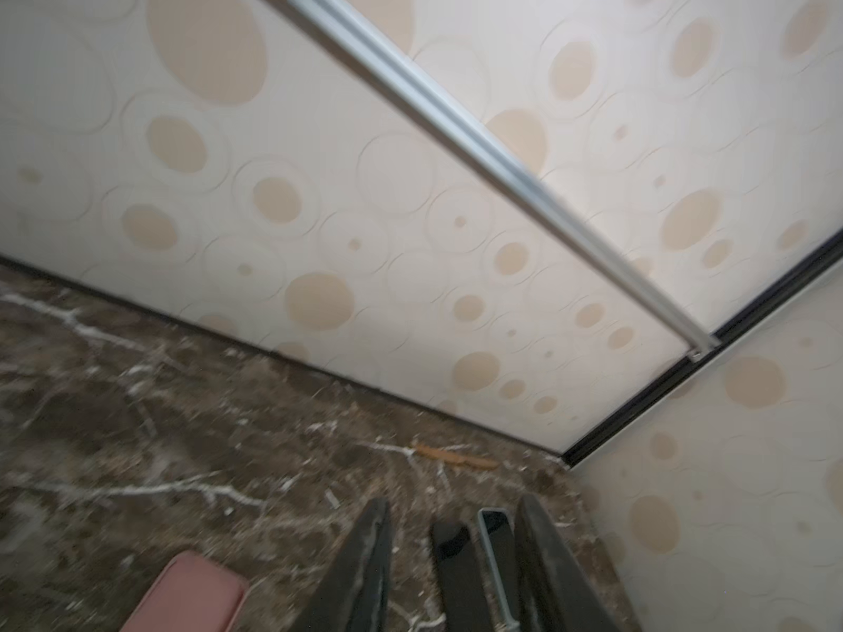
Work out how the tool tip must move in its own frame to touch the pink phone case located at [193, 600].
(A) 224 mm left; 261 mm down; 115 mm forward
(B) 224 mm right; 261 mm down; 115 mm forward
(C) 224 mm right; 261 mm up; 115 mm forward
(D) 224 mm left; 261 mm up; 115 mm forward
(A)
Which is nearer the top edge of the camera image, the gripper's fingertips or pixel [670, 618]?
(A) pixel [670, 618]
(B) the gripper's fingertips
(B)
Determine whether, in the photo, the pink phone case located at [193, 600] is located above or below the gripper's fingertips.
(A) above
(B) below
(B)
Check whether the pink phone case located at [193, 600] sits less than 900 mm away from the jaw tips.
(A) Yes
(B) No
(A)
